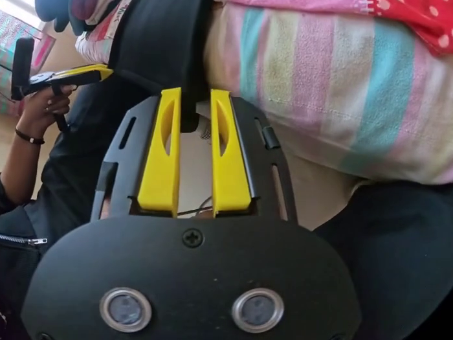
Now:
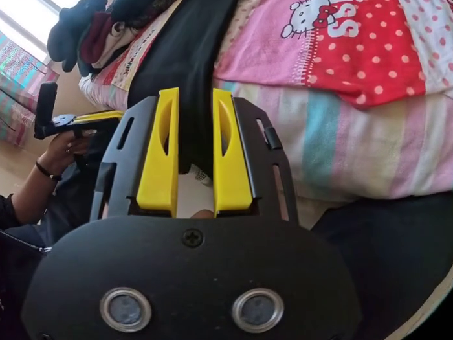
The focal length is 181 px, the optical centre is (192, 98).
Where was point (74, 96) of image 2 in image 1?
[69, 57]
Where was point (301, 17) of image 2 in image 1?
out of view
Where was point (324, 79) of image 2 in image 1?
[397, 7]
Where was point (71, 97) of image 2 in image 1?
[66, 58]
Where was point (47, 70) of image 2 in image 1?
[42, 36]
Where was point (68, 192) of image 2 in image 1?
[62, 163]
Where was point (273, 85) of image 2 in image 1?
[323, 11]
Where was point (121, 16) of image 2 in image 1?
out of view
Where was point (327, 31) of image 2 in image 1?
out of view
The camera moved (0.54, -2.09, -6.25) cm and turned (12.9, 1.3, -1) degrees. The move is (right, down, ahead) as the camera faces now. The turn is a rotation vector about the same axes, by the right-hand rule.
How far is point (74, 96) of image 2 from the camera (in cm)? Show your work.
In image 1: (69, 57)
Lens distortion: too large to triangulate
Estimated depth ≈ 128.9 cm
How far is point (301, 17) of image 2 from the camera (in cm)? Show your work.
In image 1: out of view, so can't triangulate
Estimated depth ≈ 18.7 cm
